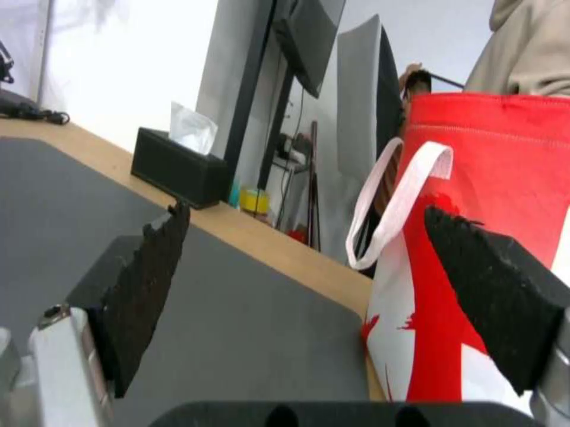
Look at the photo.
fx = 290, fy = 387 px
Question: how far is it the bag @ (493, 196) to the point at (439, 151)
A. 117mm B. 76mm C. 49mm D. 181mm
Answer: C

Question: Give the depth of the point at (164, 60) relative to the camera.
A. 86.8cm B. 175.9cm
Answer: A

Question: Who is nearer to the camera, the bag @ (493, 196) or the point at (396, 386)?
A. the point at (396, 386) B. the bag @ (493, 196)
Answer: B

